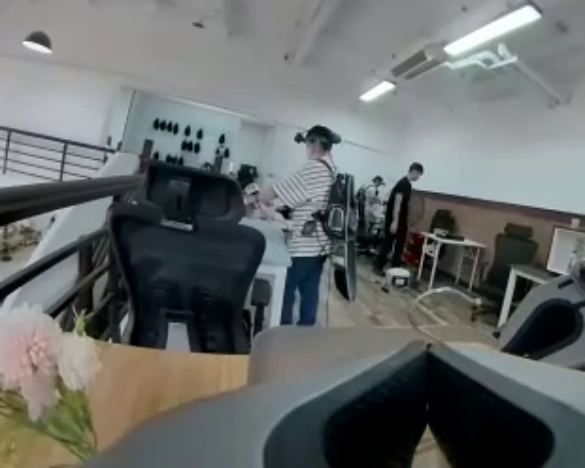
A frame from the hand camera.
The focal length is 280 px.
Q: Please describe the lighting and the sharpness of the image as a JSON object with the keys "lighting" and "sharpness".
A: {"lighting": "bright indoor lighting with lit ceiling fixtures", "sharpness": "somewhat soft, with limited fine detail"}
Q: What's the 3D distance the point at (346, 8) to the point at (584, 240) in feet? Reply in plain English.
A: From the point at (346, 8) to the point at (584, 240) it is 13.0 feet.
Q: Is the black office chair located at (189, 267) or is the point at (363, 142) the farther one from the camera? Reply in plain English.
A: Of the black office chair located at (189, 267) and the point at (363, 142), the more distant from the viewpoint is the point at (363, 142).
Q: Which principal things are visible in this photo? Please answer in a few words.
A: Office chairs, people, desks, flowers, railing, ceiling lights
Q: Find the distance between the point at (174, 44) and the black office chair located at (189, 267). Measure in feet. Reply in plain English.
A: A string stretched from the point at (174, 44) to the black office chair located at (189, 267) would measure 18.8 feet.
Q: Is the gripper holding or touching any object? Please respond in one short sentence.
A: The gripper does not appear to be holding anything.
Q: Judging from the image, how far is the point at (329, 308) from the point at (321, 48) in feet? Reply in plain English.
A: The vector from the point at (329, 308) to the point at (321, 48) has a length of 14.2 feet.
